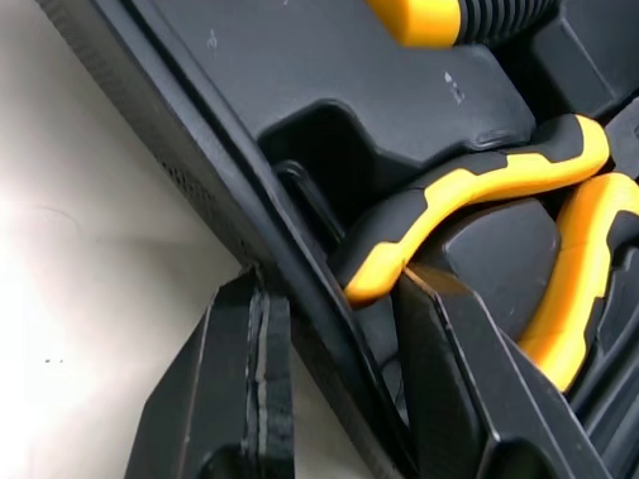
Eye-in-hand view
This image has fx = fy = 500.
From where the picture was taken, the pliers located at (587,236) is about 118 mm away.
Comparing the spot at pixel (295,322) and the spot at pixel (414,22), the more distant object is the spot at pixel (414,22).
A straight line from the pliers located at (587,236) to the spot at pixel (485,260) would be 32 mm long.
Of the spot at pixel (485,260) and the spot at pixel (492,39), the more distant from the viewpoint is the spot at pixel (492,39).
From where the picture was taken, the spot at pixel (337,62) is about 101 mm away.
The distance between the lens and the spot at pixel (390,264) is 89 mm.
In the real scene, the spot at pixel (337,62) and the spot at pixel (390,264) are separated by 43 mm, point to point.
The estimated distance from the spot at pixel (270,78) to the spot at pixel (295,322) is 45 mm.
